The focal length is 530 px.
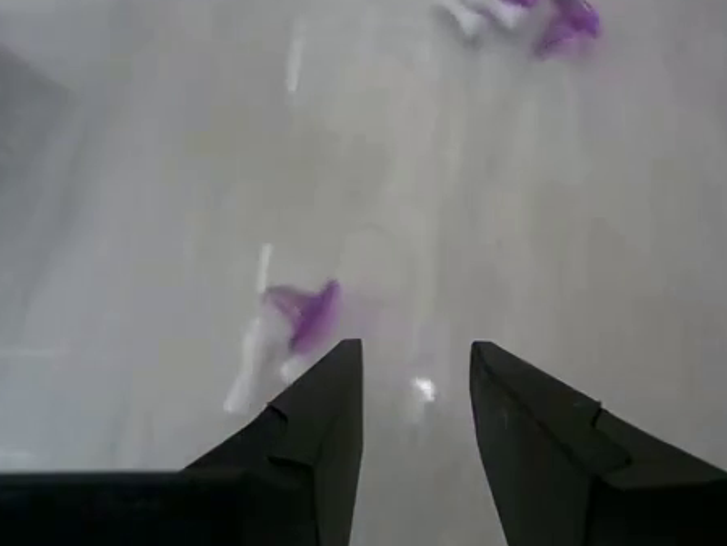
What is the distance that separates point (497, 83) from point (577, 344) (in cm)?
9.6

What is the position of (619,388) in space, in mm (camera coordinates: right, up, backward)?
(74, -33, -149)

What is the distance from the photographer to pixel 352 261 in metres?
0.16

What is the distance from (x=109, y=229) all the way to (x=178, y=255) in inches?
0.99

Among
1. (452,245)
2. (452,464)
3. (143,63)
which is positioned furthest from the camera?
(143,63)

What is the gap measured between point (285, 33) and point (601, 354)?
0.513 ft

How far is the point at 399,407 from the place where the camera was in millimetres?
148

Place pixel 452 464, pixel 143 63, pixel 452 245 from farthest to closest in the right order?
1. pixel 143 63
2. pixel 452 245
3. pixel 452 464

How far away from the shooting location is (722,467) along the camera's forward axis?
142 millimetres

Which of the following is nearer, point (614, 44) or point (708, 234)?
point (708, 234)

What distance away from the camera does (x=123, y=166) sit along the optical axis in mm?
176

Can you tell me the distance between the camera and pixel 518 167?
174 millimetres

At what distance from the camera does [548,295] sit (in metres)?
0.16

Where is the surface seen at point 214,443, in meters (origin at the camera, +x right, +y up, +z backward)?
(-0.041, -0.047, -0.145)

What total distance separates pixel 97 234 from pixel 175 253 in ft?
0.09

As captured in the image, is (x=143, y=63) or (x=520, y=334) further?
(x=143, y=63)

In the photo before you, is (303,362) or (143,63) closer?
(303,362)

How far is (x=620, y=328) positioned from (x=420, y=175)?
0.08 metres

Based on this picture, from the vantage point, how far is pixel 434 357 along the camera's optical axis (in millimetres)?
153

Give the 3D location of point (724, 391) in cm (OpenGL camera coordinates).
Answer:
(10.4, -3.4, -14.8)

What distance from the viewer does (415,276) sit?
161 millimetres

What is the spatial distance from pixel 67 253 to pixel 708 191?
0.684 feet

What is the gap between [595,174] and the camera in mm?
173
